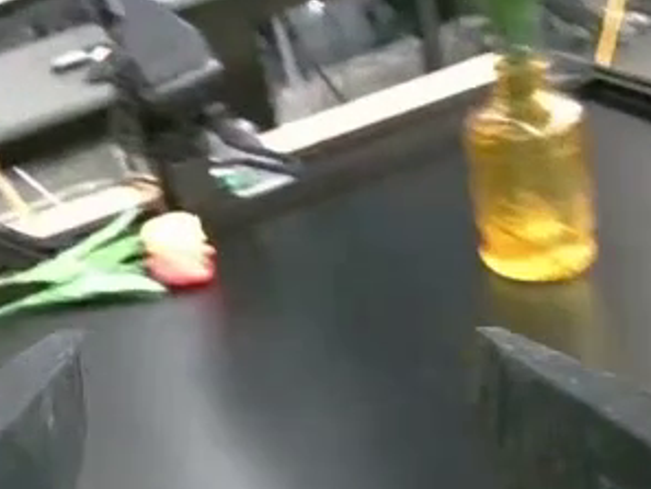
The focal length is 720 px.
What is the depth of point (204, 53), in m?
0.536
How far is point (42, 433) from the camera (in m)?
0.084
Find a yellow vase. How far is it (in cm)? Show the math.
Position in the image: (527, 137)
Edges: (518, 58), (541, 281)
Apparent size = √((541 − 518)² + (281 − 58)²) = 224 px
True size ≈ 13.1 cm
Depth = focal length × true size ÷ apparent size = 720 × 13.1 ÷ 224 = 42.1 cm
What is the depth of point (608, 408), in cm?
7.7
